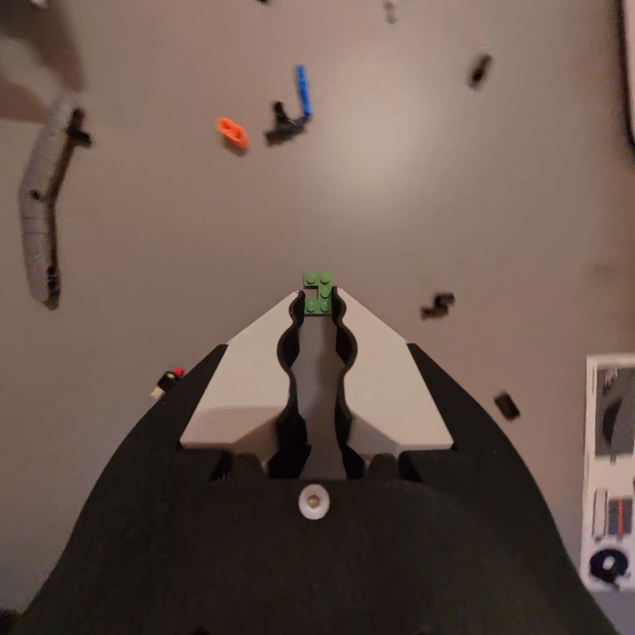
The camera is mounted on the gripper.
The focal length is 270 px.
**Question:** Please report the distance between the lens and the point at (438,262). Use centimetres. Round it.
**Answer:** 15 centimetres or so.

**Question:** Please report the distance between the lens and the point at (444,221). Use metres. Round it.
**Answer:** Close to 0.15 metres.

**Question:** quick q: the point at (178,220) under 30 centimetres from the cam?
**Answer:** yes

